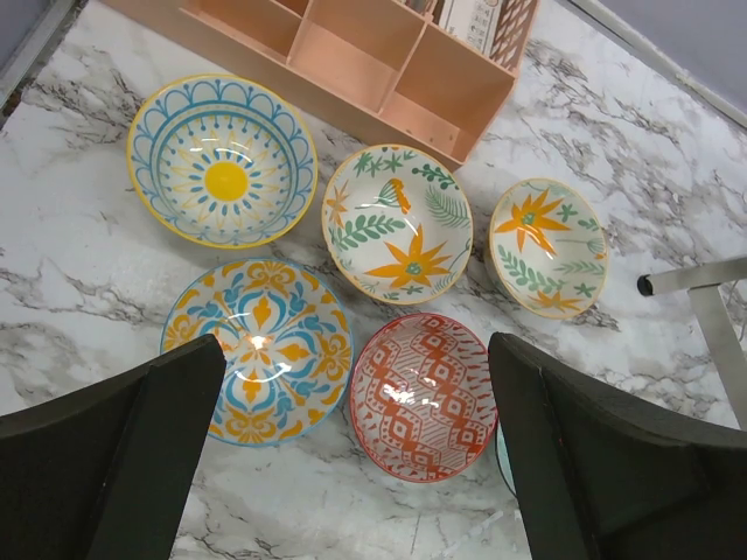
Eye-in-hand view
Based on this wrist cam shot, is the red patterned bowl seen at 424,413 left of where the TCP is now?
no
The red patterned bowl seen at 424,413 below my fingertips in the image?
yes
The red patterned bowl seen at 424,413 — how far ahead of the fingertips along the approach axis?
76 millimetres
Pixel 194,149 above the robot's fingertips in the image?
yes
